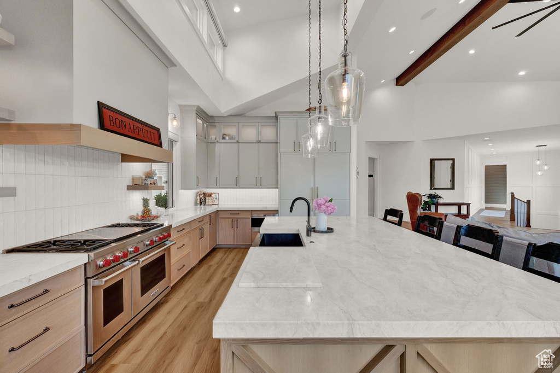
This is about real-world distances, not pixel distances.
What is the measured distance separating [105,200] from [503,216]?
1274cm

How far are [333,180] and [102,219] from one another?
147 inches

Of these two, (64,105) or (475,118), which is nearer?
(64,105)

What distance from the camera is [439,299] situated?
0.89 meters

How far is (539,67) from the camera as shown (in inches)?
212

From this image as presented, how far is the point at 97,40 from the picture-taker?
71.3 inches

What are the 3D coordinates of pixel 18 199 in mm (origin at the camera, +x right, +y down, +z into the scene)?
(-1807, 93, 1693)

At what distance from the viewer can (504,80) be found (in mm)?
6223

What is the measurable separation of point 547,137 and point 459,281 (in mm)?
8913

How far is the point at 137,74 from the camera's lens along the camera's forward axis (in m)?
2.31

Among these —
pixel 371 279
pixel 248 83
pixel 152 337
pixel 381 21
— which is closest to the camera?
pixel 371 279

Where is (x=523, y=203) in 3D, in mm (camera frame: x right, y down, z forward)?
(7974, 564, 8008)

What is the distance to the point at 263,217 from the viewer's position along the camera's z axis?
4910 millimetres

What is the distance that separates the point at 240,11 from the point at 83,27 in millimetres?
3158

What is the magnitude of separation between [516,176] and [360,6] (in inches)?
420

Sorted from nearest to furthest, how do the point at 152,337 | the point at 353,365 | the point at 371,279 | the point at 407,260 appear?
the point at 353,365
the point at 371,279
the point at 407,260
the point at 152,337

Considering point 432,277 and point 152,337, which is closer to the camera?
point 432,277

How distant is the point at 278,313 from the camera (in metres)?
0.81

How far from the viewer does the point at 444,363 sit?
32.7 inches

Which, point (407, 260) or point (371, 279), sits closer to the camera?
point (371, 279)

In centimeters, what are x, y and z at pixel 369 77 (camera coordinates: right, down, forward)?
(220, -268, 601)

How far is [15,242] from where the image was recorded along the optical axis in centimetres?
167

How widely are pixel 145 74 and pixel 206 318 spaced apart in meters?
2.50
